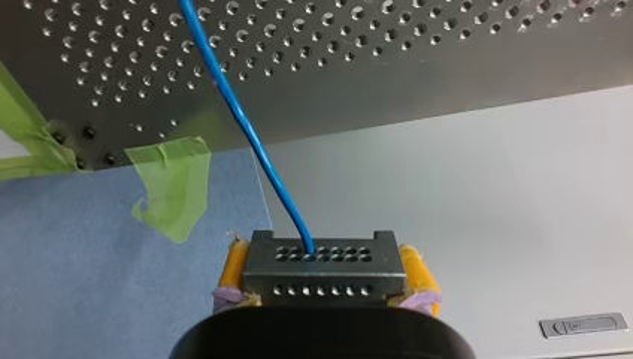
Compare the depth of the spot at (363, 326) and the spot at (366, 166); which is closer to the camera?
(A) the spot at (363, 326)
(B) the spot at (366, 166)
A
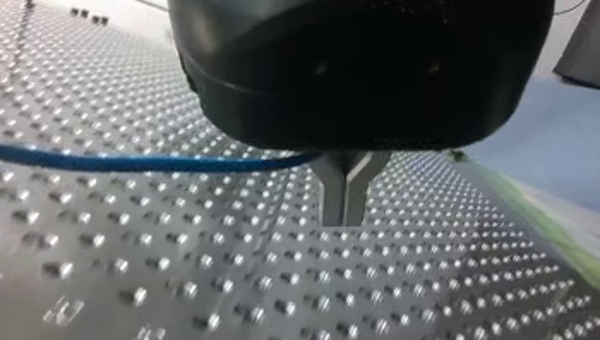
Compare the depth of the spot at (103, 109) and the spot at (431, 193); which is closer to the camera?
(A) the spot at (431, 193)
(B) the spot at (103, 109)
B
